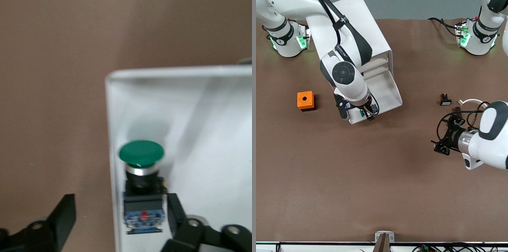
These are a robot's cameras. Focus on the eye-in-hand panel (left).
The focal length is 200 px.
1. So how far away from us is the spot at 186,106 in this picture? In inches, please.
About 7.6 in.
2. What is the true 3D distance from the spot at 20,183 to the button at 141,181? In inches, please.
About 8.0 in.
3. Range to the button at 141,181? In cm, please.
About 16.0 cm.
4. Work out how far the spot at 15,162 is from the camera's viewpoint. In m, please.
About 0.275 m.
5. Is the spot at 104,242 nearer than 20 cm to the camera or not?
No.
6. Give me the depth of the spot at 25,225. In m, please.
About 0.303 m.
